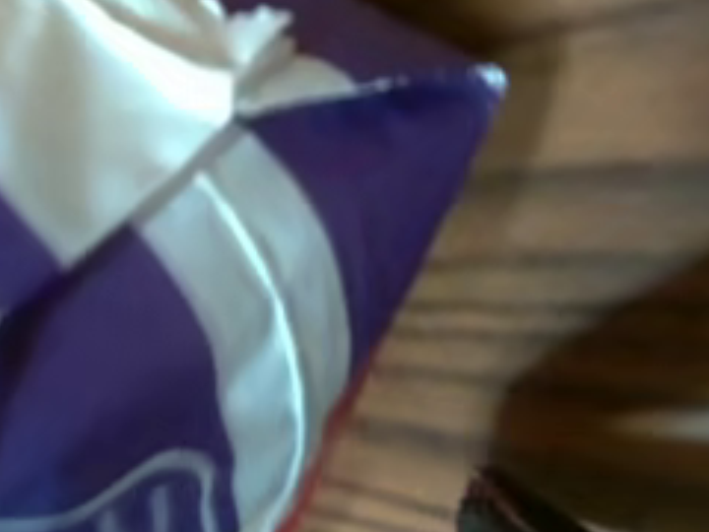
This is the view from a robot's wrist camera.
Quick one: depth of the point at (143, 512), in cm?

The point at (143, 512) sits about 7.1cm away.

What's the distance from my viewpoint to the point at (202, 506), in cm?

Somewhere near 7.4cm.

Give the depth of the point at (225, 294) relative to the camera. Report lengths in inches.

That's 2.7in.

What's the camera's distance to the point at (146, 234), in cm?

Somewhere near 6.7cm.

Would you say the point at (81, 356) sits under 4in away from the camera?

yes

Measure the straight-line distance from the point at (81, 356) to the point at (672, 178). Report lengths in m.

0.047m or so.

